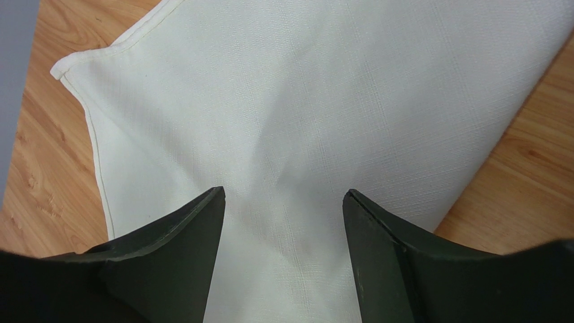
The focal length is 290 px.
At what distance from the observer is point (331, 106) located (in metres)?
0.17

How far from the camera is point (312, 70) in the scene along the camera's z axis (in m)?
0.17

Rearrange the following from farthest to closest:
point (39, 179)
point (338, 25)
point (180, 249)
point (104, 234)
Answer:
1. point (39, 179)
2. point (104, 234)
3. point (338, 25)
4. point (180, 249)

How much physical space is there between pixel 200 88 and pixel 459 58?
0.17 m

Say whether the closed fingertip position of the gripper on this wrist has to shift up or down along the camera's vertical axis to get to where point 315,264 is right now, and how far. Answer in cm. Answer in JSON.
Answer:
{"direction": "down", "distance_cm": 4.6}

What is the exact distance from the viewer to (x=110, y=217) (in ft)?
0.92

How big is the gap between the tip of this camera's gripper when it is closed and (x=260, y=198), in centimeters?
4.7

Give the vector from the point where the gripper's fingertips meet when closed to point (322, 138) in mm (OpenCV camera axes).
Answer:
(24, -30, 21)

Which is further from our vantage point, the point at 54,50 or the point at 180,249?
the point at 54,50

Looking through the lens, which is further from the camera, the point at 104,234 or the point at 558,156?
the point at 104,234

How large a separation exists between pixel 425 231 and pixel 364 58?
0.338 ft

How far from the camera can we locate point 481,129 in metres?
0.13

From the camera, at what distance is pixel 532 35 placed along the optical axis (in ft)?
0.40

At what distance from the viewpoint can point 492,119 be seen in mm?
130

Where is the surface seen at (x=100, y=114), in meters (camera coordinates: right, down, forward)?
(-0.180, -0.045, 0.282)

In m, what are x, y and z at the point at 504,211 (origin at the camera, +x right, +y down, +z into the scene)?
(0.101, 0.023, 0.130)

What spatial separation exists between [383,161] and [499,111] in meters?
0.06

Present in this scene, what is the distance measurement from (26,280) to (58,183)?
0.37 m

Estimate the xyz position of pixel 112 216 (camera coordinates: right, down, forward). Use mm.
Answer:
(-166, 54, 279)

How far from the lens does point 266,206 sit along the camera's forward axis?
19.1 cm

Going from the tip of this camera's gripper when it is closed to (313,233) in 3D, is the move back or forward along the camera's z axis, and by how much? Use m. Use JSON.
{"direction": "forward", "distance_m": 0.026}

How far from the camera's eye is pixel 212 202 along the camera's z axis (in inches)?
4.92

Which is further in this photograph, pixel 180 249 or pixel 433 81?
pixel 433 81

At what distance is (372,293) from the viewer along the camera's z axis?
0.320 ft

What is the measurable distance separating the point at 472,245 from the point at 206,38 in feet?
0.69

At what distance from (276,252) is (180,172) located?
0.10 meters

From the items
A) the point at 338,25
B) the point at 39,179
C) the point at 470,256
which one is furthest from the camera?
the point at 39,179
